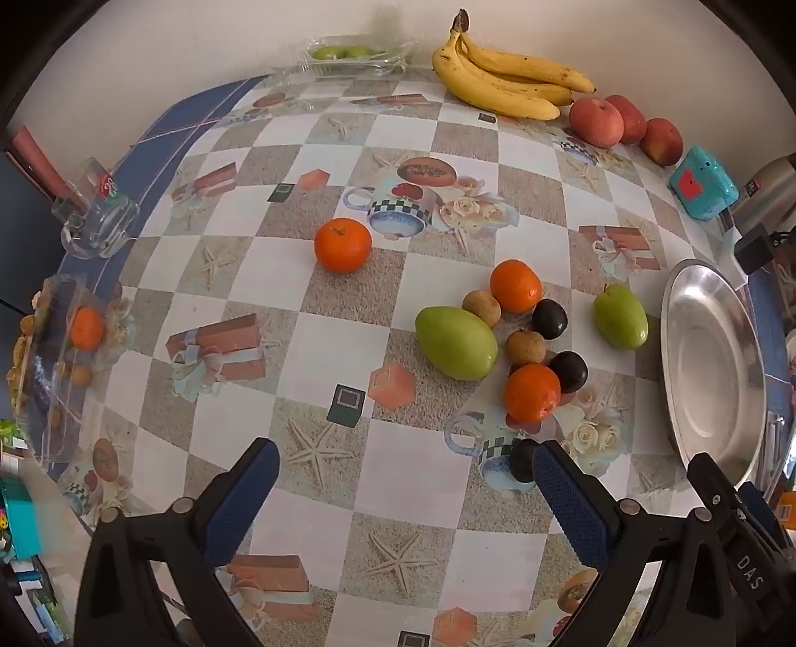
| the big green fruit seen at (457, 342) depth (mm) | 164 |
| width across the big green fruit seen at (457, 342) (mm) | 37 |
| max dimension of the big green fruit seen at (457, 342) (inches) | 2.0 |
